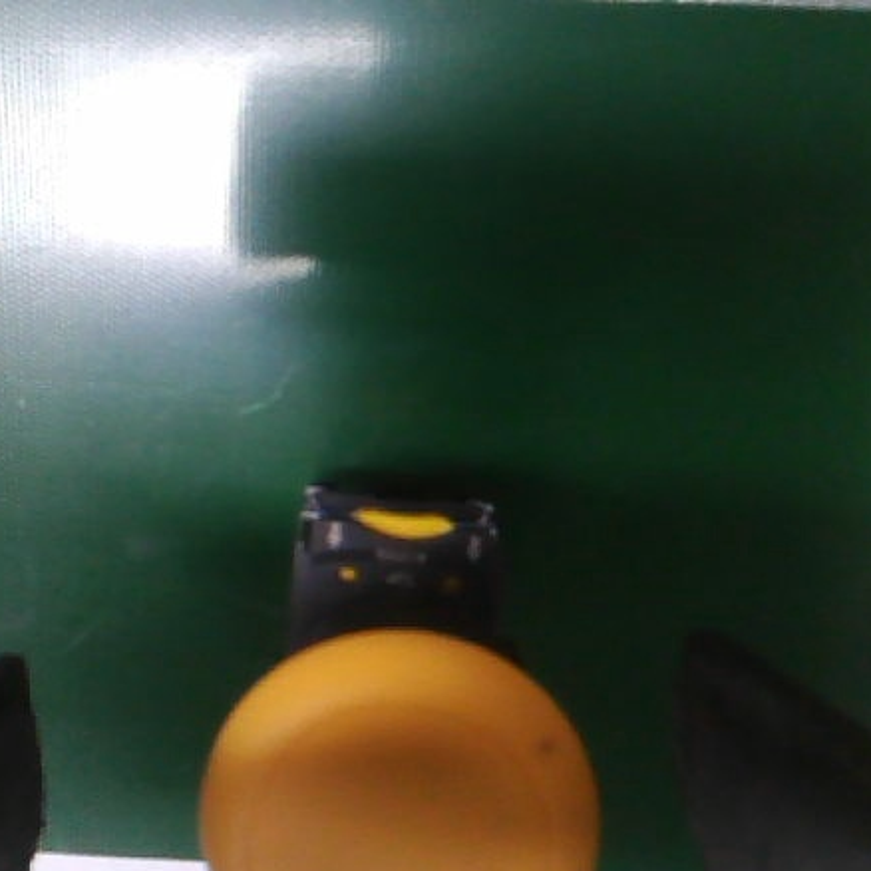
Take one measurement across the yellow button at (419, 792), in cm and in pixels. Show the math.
Actual size: about 3.9 cm
Edges: (203, 792), (595, 792)
Size in pixels = 595 - 203 = 392 px
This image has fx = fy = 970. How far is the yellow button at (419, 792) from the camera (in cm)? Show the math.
Depth = focal length * actual size / size in pixels = 970 * 3.9 / 392 = 9.7 cm
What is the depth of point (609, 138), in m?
0.151
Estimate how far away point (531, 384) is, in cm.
15.7
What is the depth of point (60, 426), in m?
0.159
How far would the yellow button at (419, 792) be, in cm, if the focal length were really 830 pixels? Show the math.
Depth = focal length * actual size / size in pixels = 830 * 3.9 / 392 = 8.3 cm
